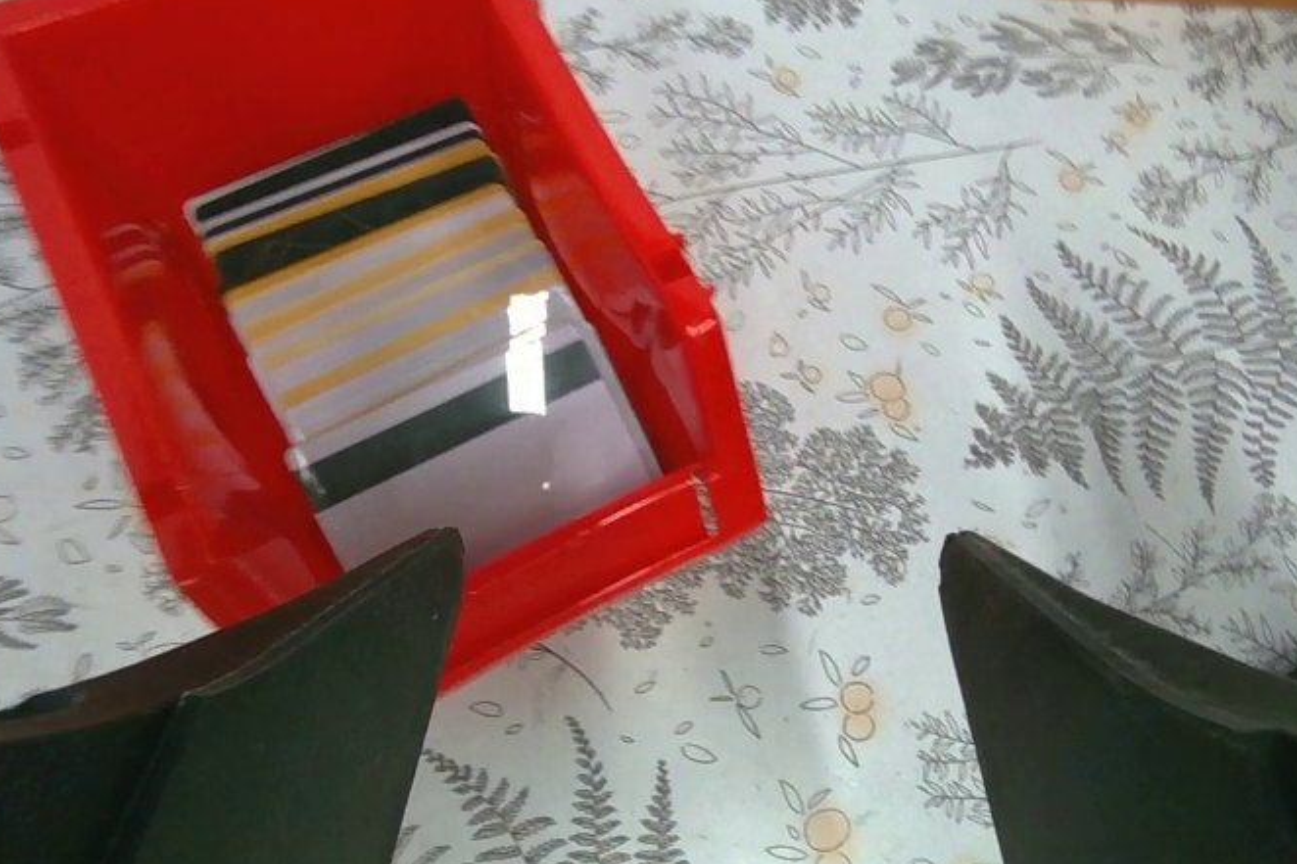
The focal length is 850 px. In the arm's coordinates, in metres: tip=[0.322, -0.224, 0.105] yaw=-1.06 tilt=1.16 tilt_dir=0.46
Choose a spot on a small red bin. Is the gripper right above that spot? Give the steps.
Small red bin: at (165, 71)
Where the gripper would land: (666, 602)
Error right in the image ≈ -0.131 m
Error up in the image ≈ 0.122 m
Image right, in the arm's axes = (cos(yaw), sin(yaw)) = (cos(-1.06), sin(-1.06)) = (0.489, -0.872)
Image up, in the arm's axes = (-sin(yaw), cos(yaw)) = (0.872, 0.489)
Move = error right × image right + error up × image up = -0.131 × (0.489, -0.872) + 0.122 × (0.872, 0.489) = (0.042, 0.174) m
Goal = tip + move = (0.322, -0.224) + (0.042, 0.174) = (0.364, -0.050) m
Distance to move = √(0.042² + 0.174²) = 0.179 m
Lined up (within 0.02 m)? 0.179 ≥ 0.02, so no
